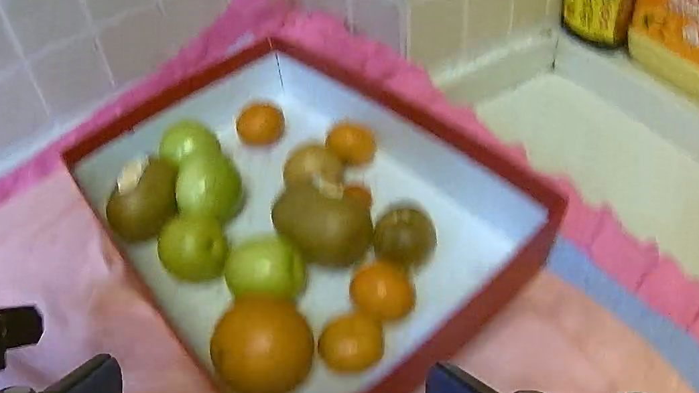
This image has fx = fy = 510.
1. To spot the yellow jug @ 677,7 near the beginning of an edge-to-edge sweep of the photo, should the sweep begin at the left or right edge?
right
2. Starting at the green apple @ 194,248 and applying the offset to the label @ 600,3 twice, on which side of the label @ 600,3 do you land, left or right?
right
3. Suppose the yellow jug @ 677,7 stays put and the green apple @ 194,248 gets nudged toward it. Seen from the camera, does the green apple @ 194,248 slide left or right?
right
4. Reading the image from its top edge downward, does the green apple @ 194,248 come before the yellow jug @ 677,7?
no
